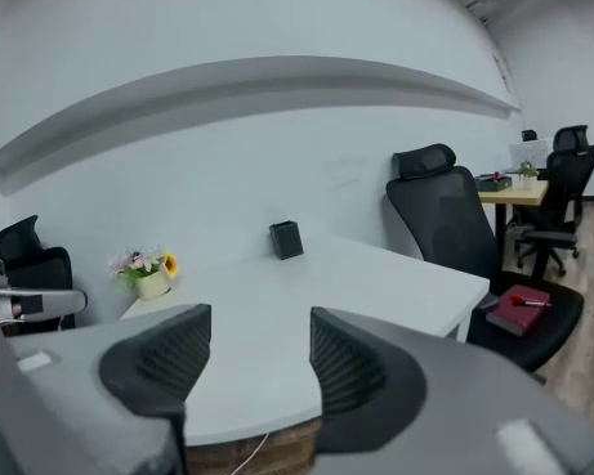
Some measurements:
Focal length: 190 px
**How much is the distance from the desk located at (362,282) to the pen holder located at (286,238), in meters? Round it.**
About 0.31 meters.

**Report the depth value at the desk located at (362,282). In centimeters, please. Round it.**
About 45 centimeters.

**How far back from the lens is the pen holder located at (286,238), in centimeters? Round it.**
About 68 centimeters.

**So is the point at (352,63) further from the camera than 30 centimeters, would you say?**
Yes.

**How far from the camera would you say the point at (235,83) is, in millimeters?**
About 602 millimeters.

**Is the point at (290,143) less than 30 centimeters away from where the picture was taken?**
No.

